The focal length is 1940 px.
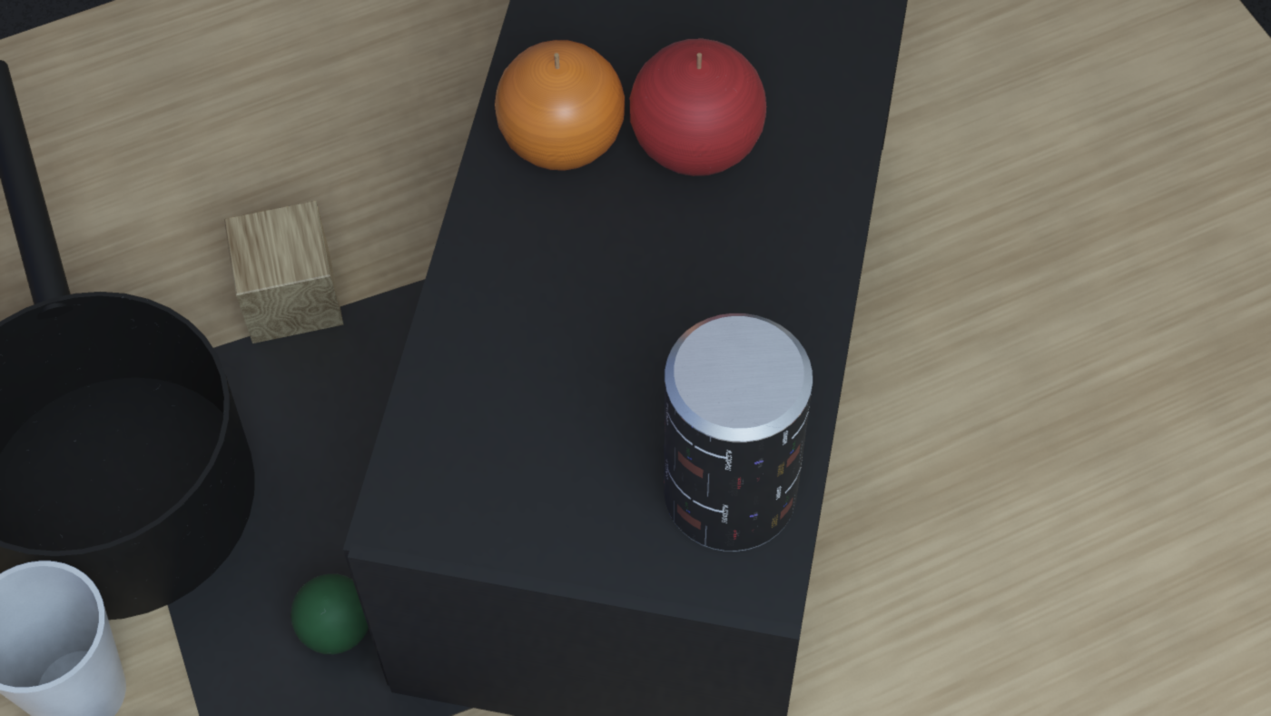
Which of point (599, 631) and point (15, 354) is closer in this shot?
point (599, 631)

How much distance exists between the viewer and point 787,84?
1.10 meters

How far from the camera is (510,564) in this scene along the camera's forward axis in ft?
3.12

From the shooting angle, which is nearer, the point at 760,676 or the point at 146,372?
the point at 760,676

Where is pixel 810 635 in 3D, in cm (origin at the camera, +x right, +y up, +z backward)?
(10.2, -16.1, -113.0)

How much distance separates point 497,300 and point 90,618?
296 mm

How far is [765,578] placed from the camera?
0.95 m

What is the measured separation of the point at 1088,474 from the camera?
3.875 ft

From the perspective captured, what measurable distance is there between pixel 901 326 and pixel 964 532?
147 mm

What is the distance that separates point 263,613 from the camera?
113.8cm

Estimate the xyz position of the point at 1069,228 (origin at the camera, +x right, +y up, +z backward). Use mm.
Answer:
(284, 85, -1273)

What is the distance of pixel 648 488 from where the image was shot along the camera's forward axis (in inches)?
38.28

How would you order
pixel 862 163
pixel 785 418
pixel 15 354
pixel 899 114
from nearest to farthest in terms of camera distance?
1. pixel 785 418
2. pixel 862 163
3. pixel 15 354
4. pixel 899 114

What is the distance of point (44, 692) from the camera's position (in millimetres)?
1020

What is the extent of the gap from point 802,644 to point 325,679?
0.904 feet

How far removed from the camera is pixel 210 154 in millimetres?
1311

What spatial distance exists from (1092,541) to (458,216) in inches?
16.72
